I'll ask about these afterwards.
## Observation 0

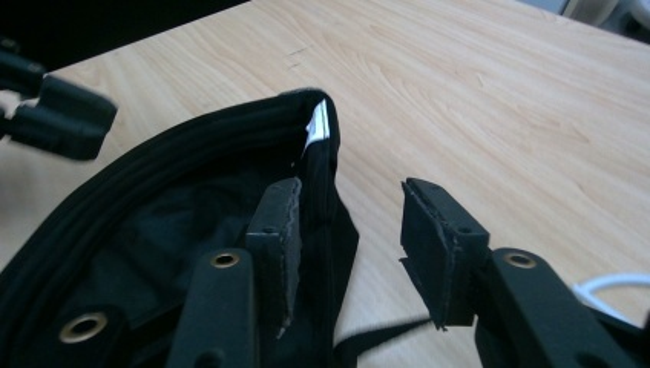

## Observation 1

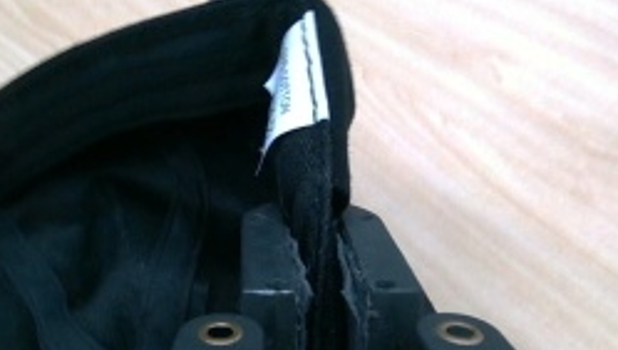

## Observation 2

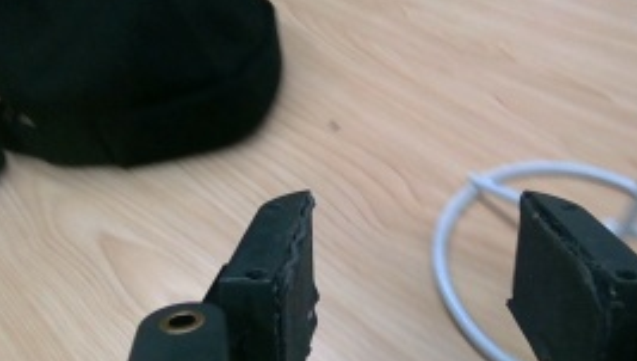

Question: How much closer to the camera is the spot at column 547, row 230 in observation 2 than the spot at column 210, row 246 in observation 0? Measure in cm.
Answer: 12.7 cm

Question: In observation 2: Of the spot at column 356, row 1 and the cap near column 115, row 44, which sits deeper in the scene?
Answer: The spot at column 356, row 1

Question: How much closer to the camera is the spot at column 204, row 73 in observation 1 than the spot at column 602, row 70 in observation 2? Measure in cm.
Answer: 17.1 cm

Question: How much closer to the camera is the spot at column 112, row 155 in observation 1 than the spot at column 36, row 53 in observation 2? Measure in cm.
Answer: 7.2 cm

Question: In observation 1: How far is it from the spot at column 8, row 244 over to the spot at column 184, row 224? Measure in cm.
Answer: About 6.8 cm

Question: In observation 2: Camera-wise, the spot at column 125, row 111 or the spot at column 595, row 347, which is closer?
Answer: The spot at column 595, row 347

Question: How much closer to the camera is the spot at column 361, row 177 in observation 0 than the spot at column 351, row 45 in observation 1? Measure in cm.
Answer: 7.1 cm

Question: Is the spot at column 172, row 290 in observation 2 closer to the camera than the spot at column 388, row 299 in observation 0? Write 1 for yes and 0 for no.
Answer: 0

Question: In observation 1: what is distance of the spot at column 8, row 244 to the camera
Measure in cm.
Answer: About 19.4 cm

